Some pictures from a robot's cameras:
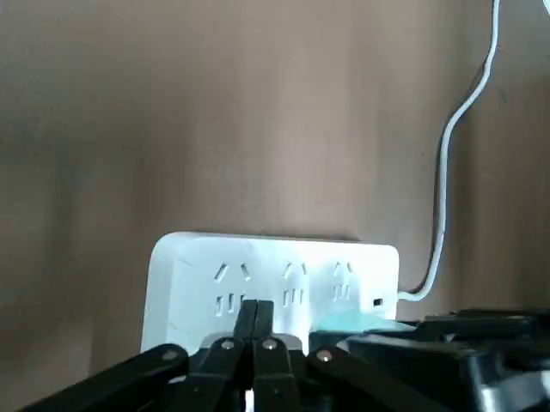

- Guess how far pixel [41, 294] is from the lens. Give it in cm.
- 12.9 cm
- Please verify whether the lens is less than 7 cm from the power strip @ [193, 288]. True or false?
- False
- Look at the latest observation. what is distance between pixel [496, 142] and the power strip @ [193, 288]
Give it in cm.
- 53.4 cm
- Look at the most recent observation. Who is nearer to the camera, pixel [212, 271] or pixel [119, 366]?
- Pixel [119, 366]
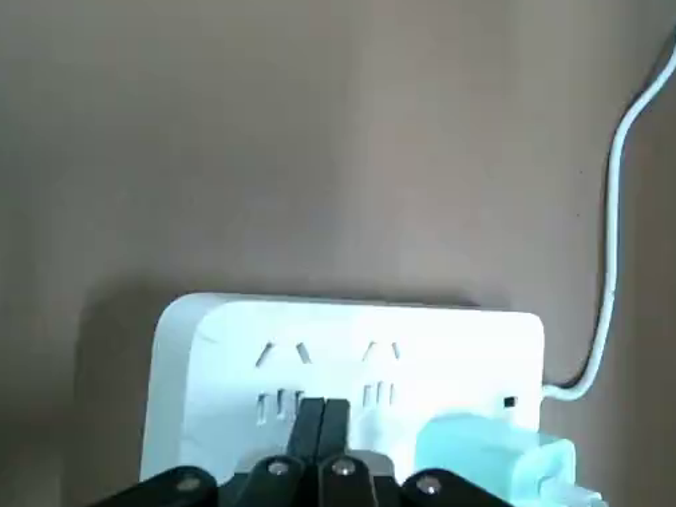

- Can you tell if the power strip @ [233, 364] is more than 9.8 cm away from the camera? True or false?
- True
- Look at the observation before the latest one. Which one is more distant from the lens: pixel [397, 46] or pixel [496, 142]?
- Pixel [496, 142]
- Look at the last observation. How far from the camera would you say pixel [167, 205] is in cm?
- 16.1 cm
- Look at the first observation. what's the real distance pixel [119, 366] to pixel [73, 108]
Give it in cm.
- 10.3 cm
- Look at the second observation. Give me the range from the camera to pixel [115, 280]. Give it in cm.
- 15.1 cm
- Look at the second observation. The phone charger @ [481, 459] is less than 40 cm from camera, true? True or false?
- True
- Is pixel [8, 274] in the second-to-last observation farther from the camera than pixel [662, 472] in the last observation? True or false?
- False
